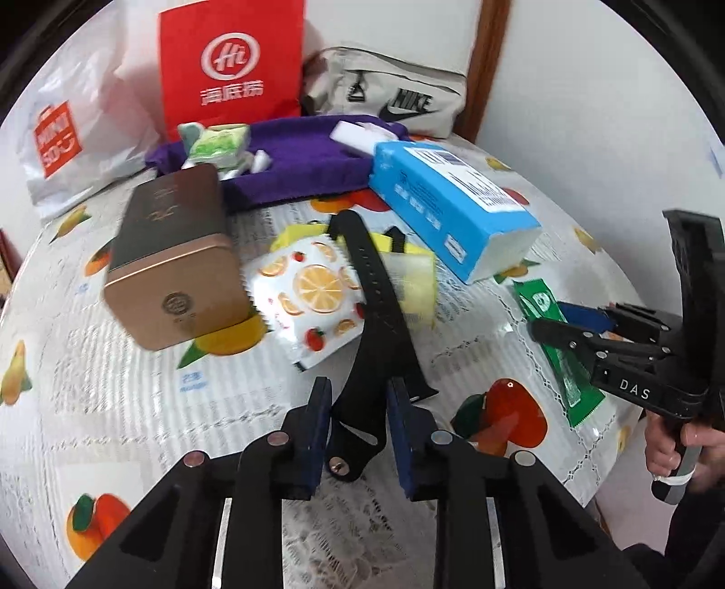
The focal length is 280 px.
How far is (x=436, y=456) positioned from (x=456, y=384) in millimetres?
95

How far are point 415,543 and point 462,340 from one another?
0.13 m

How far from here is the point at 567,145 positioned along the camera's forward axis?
413 mm

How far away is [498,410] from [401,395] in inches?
3.49

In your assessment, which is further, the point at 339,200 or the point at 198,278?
the point at 339,200

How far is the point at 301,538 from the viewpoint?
0.313 ft

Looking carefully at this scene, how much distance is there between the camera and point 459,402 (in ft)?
0.50

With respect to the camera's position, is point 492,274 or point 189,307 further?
point 492,274

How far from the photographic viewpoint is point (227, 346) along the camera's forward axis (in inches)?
6.01

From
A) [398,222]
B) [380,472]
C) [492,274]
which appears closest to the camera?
[380,472]

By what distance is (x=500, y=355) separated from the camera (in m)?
0.17

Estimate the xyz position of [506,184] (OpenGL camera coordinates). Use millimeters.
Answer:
(250, 219, -384)

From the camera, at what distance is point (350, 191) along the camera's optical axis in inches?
10.71

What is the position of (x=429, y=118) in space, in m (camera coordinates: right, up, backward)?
(0.141, 0.390, -0.439)

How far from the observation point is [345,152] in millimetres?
336

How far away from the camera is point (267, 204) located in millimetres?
243

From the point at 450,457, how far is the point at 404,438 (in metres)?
0.02

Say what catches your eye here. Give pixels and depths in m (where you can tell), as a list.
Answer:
- bench (113, 363)
- black rubber watch strap (372, 326): 0.140 m
